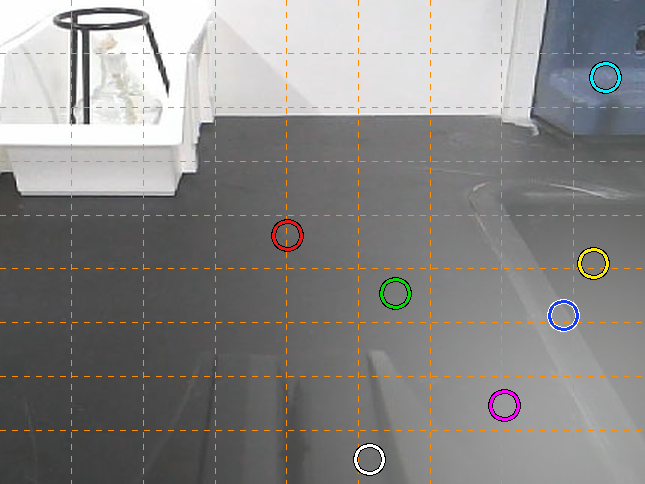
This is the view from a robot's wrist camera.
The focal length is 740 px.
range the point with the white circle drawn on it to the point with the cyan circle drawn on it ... 28.8 inches
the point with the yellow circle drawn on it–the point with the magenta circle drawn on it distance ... 11.6 inches
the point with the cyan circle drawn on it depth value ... 29.2 inches
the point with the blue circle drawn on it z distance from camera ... 18.0 inches
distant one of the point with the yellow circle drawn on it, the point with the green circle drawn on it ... the point with the yellow circle drawn on it
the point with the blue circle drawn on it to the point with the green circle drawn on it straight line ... 4.0 inches
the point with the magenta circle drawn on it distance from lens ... 15.1 inches
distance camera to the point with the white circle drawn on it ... 3.6 inches
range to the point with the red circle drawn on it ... 21.4 inches
